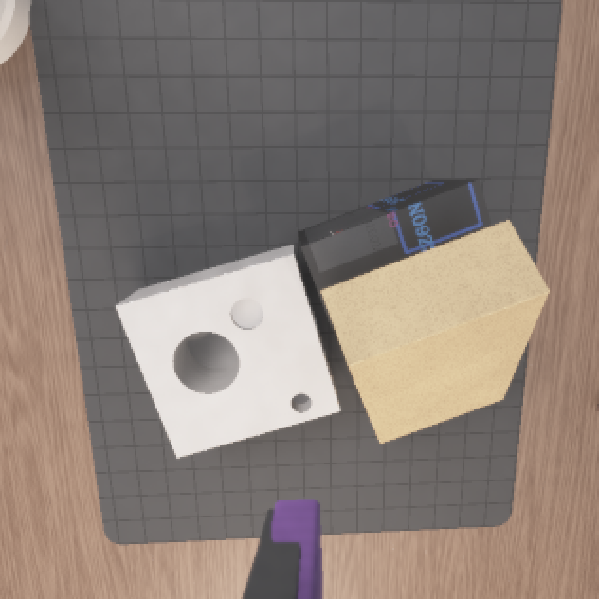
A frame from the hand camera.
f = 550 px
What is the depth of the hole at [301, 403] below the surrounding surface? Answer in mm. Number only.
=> 14
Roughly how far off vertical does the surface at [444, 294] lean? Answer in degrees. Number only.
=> 49
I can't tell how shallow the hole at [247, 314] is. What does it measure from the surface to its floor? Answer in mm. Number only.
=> 4
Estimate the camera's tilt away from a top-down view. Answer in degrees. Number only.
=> 12
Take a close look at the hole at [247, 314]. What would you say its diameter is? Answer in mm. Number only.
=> 19
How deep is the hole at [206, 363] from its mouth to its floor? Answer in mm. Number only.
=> 46
